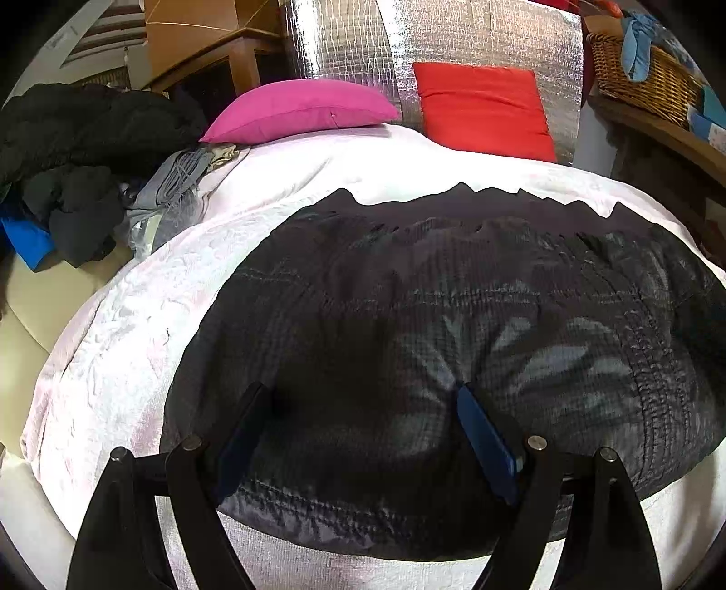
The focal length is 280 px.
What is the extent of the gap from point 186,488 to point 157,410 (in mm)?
177

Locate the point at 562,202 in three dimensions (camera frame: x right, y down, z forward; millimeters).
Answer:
(300, -164, 315)

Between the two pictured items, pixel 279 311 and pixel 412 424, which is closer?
pixel 412 424

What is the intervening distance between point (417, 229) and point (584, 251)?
0.138 metres

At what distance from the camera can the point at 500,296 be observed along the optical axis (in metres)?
0.130

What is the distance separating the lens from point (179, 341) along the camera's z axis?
217mm

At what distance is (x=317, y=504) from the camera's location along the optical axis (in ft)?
0.264

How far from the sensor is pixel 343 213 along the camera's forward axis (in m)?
0.248

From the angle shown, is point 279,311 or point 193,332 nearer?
point 279,311

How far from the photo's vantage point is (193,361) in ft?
0.423

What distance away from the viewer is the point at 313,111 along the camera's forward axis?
1.350ft

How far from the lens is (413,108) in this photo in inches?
28.88

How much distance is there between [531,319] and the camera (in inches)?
4.65

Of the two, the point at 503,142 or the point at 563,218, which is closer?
the point at 563,218

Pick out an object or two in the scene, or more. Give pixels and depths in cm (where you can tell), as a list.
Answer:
- white bed cover (135, 341): 23.0 cm
- red pillow (480, 108): 56.8 cm
- pink pillow (299, 108): 40.9 cm
- wicker basket (667, 86)
- silver panel (477, 32)
- large black quilted jacket (453, 295): 13.5 cm

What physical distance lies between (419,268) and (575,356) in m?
0.097

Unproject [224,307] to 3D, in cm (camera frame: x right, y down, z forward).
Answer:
(-8.4, -0.3, 15.7)

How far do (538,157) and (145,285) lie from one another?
90.5 cm
